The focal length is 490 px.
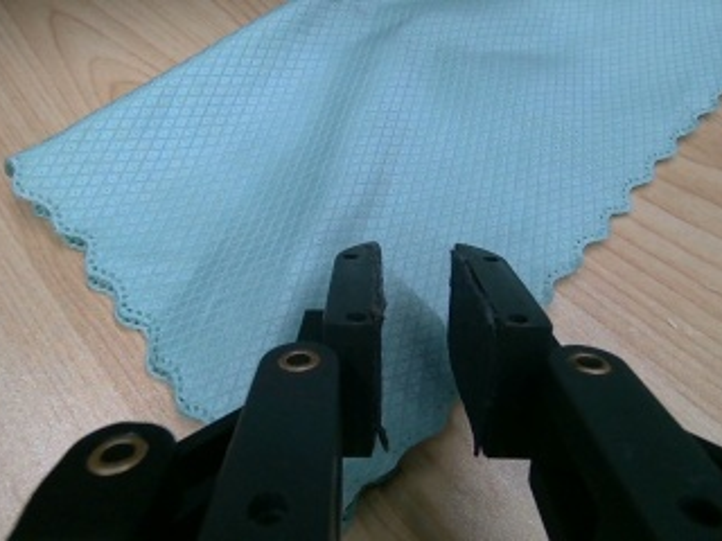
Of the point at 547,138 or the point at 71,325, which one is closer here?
the point at 71,325

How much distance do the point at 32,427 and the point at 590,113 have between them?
0.166 meters

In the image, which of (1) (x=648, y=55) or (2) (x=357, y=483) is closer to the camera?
(2) (x=357, y=483)

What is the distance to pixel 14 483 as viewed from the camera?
96 millimetres

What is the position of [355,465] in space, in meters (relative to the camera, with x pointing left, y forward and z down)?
(0.001, 0.095, 0.038)

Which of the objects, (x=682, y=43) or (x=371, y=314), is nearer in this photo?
(x=371, y=314)

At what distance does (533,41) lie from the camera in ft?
0.547

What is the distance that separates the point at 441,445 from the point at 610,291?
2.31 inches

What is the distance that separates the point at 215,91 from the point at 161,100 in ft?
0.050

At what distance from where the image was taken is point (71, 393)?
105mm

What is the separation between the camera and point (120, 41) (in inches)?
6.42

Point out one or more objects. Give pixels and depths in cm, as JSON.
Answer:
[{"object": "cloth", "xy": [350, 147], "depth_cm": 13.6}]

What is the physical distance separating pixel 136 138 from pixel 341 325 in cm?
9.8

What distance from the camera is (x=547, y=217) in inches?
5.01

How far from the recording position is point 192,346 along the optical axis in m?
0.110

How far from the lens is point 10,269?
0.393 ft

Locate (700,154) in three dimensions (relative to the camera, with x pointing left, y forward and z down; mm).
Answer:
(-102, 143, -35)

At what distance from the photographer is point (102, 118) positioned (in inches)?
5.38
